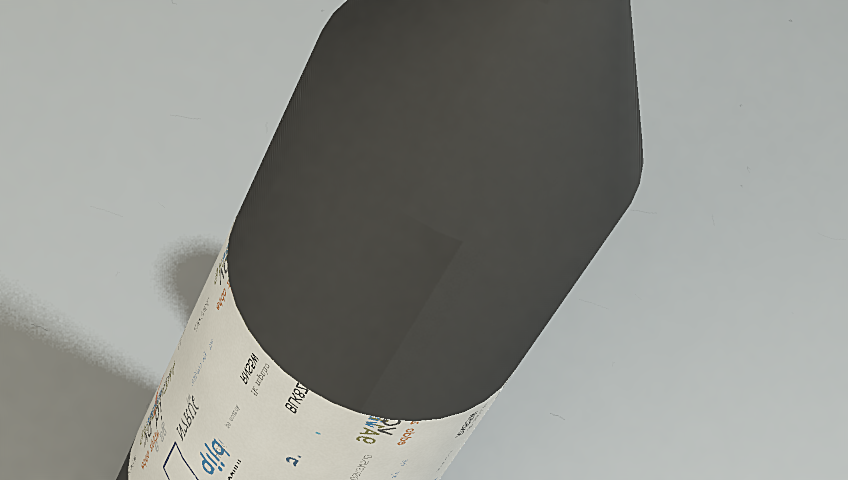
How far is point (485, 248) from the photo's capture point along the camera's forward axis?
1.551ft

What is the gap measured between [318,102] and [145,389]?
0.243 metres

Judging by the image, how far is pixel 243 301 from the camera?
1.742 ft

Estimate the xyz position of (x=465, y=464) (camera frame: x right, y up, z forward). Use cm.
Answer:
(1.5, -8.1, 72.5)

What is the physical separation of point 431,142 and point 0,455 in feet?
0.854

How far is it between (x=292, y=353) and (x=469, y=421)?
5.9 centimetres

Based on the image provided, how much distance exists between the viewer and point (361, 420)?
531 millimetres

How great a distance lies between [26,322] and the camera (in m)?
0.696

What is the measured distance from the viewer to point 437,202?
468 mm

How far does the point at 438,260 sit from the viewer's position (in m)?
0.478

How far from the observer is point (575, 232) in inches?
18.93

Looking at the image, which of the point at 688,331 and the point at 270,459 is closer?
the point at 270,459

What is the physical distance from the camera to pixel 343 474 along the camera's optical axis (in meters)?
0.551

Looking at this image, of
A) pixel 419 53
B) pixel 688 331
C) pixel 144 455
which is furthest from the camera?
pixel 688 331

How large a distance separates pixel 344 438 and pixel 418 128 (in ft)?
0.358

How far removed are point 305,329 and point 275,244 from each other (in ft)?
0.076

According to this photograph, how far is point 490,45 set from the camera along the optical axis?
0.455 metres

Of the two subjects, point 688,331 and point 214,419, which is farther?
point 688,331

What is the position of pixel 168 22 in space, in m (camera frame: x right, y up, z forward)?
(-0.102, 0.087, 0.804)

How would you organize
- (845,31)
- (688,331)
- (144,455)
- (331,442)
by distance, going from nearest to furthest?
(331,442) → (144,455) → (688,331) → (845,31)

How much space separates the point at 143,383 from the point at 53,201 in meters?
0.081

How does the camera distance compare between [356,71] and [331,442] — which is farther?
[331,442]

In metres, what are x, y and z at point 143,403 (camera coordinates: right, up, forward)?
(-0.097, -0.056, 0.693)
